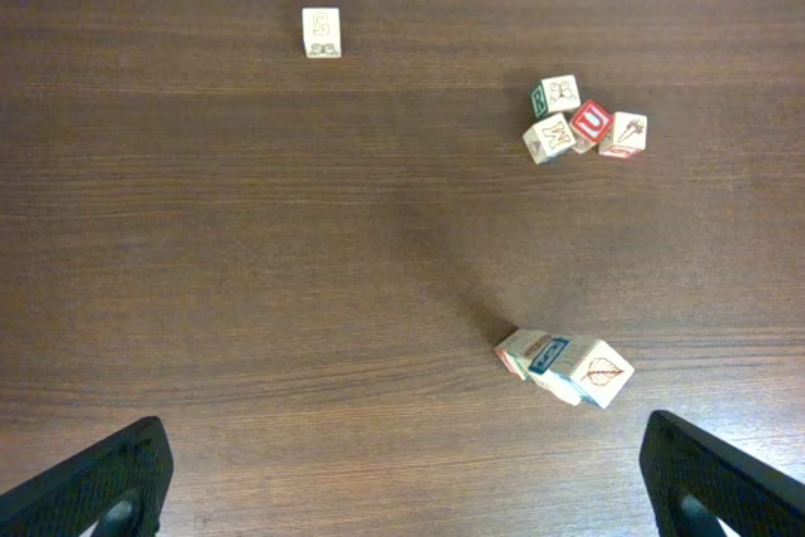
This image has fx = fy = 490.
Looking at the gripper camera image, is the pale block at (549, 136) narrower than 0.05 m? Answer: yes
To sit in the horizontal centre of the image, should the cube at (625, 142) move right or left? Answer: left
